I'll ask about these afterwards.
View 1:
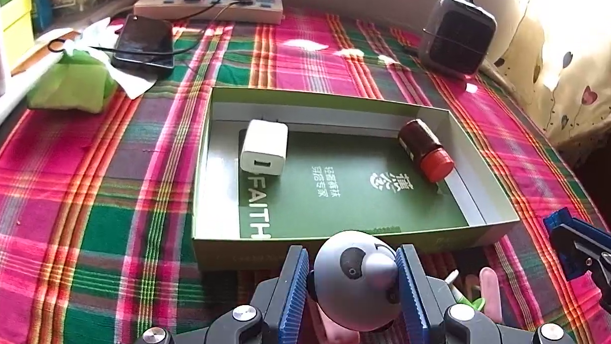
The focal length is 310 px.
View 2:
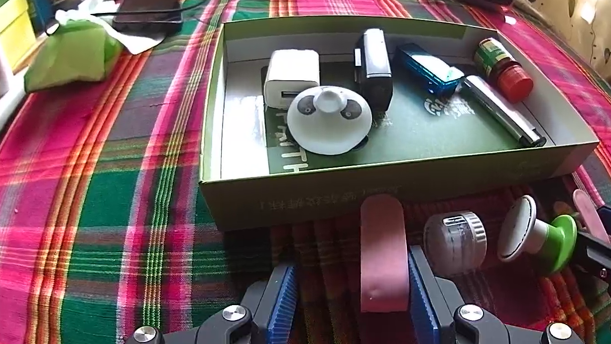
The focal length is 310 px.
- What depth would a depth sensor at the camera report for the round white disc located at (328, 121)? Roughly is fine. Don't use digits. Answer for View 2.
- six inches
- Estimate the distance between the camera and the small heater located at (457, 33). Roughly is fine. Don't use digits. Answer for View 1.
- eighteen inches
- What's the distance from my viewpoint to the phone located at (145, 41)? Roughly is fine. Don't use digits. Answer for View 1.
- eleven inches
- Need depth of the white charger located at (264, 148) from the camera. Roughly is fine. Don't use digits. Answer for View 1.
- nine inches
